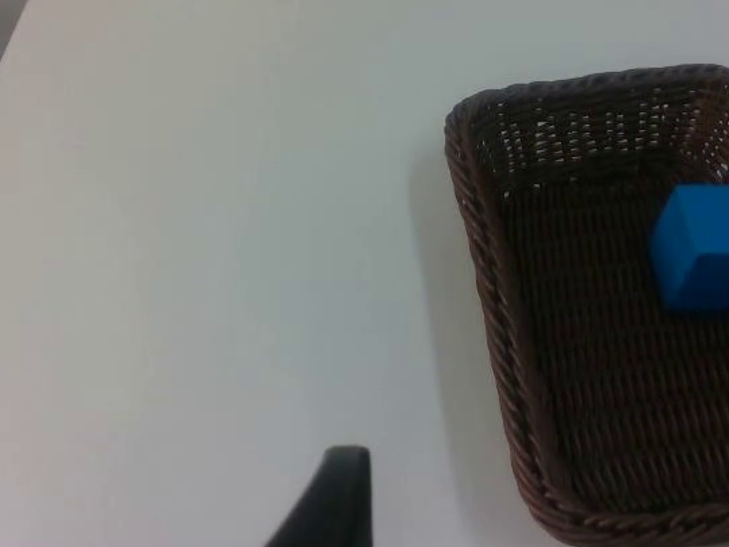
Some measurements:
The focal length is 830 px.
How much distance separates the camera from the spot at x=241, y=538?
About 40.3 cm.
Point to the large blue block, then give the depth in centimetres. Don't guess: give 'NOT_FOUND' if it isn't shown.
x=716, y=245, 42.2 cm
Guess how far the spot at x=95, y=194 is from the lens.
About 56.3 cm.
